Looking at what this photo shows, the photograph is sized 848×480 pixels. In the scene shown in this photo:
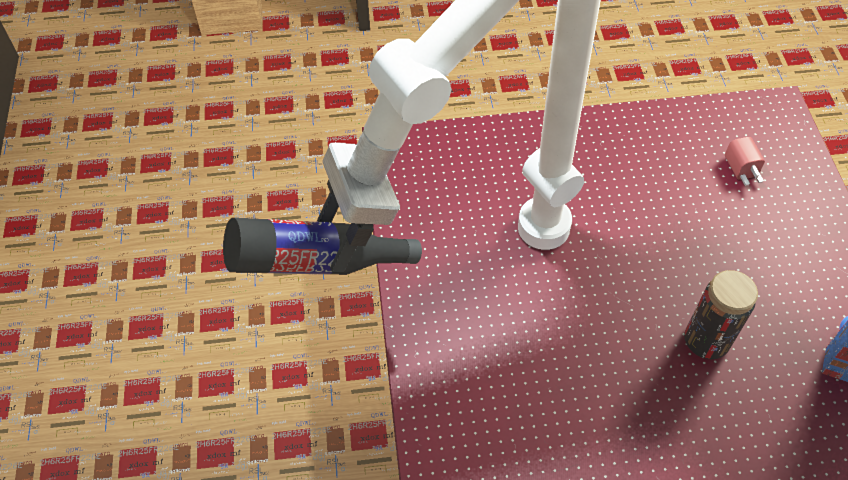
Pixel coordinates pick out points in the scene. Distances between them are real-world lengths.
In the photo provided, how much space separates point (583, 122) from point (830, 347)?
0.500 meters

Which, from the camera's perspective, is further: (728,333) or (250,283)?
(250,283)

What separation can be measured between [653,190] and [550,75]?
1.279ft

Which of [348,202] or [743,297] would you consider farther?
[743,297]

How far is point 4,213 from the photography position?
2.155 metres

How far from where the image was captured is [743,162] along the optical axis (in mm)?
1336

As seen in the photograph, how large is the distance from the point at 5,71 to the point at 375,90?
0.962 metres

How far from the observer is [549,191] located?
118.4 centimetres

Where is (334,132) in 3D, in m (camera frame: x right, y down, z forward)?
(-0.228, -0.274, 2.291)

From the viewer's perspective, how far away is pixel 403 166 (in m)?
1.387

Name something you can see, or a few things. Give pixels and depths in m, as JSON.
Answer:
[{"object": "charger", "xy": [745, 159], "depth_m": 1.335}, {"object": "jar", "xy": [721, 314], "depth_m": 1.104}]

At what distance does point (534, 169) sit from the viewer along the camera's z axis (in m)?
1.200

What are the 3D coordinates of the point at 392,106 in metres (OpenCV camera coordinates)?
(-0.031, -0.131, 0.882)

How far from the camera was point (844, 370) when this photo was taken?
1.162 m

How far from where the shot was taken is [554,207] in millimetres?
1237

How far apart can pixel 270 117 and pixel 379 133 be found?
1475 mm

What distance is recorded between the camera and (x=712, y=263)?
1284 millimetres

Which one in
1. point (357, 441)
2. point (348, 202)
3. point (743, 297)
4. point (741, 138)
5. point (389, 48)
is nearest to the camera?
point (389, 48)
